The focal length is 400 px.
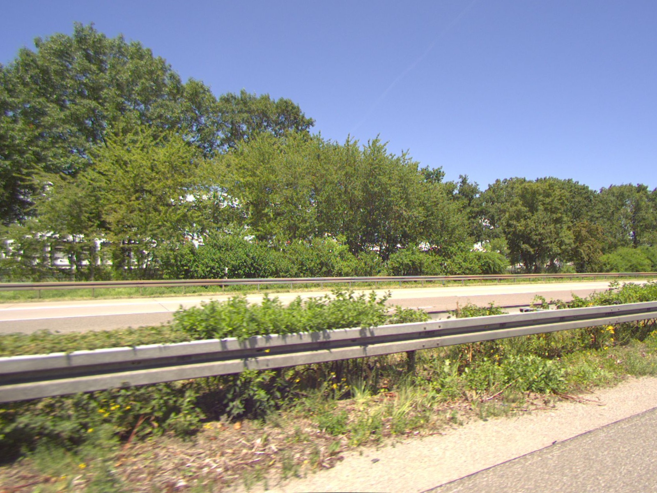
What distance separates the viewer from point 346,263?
2855 centimetres

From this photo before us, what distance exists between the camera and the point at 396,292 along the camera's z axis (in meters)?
18.8

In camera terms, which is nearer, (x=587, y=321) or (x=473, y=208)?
(x=587, y=321)

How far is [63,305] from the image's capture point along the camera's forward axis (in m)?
13.9

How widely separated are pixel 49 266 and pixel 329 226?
19.1m

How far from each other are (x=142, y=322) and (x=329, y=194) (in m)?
21.7

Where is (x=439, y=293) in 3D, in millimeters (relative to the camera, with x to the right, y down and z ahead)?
(5035, 2053, 18017)

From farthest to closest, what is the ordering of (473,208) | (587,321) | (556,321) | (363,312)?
(473,208) > (587,321) > (556,321) > (363,312)

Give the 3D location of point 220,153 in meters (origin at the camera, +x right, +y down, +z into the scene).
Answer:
(-7.83, -6.49, 29.83)

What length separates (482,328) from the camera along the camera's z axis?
199 inches

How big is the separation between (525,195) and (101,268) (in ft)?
121

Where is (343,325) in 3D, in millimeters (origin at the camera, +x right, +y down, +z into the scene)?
(156, 760, 4037)

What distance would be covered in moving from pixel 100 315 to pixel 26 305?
206 inches

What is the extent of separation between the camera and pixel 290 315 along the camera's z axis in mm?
3781

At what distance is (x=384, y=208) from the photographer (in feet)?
104

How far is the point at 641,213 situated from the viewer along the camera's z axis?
67531 millimetres

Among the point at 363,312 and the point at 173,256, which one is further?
the point at 173,256

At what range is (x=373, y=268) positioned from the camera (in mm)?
29218

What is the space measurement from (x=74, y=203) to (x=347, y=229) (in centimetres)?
1815

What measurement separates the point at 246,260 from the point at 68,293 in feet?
30.7

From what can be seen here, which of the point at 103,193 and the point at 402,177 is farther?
the point at 402,177

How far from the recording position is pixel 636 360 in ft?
17.2

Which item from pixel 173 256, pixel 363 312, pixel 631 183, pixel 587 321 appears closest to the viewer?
pixel 363 312
